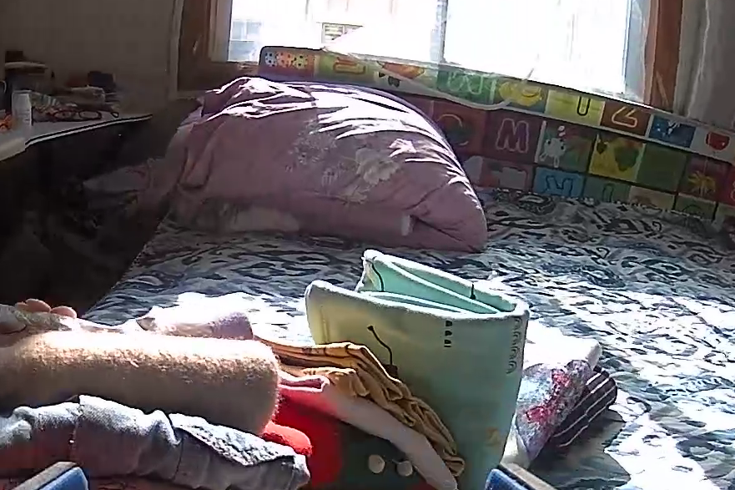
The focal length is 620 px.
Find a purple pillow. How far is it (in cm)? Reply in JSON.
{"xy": [348, 162], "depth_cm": 123.0}
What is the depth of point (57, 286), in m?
1.450
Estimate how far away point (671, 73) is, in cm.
157.9
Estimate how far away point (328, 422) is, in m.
0.416
